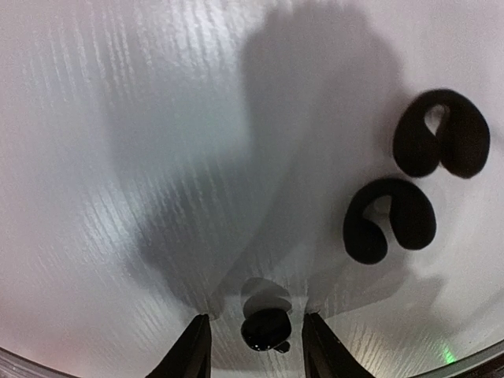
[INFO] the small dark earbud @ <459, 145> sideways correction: Right by 0.050 m
